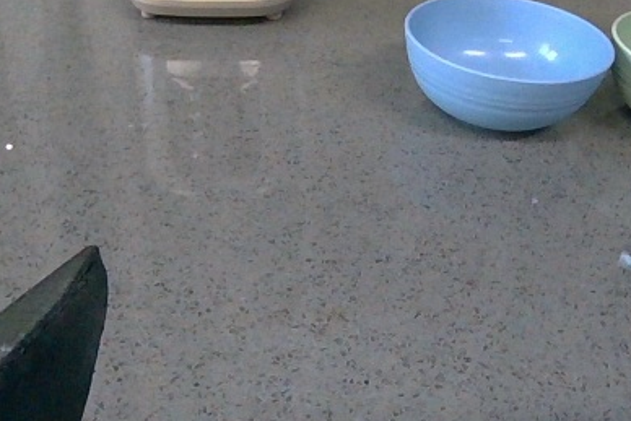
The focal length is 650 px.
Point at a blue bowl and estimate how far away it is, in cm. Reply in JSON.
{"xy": [508, 64], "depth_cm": 48.3}
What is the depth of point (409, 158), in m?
0.402
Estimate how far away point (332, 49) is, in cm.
52.7
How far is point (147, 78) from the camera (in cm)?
47.3
